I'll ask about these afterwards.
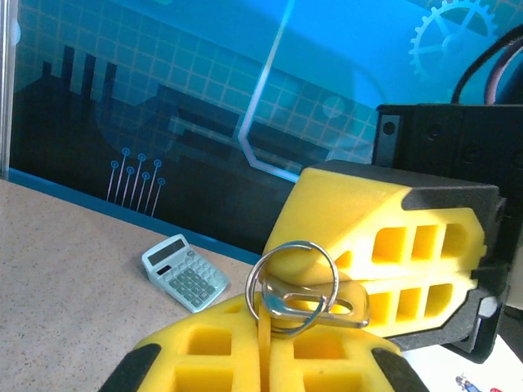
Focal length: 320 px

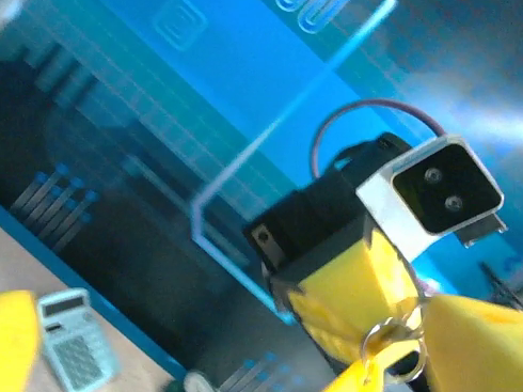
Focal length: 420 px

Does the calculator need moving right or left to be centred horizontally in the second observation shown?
Right
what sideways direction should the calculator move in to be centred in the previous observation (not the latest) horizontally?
Right
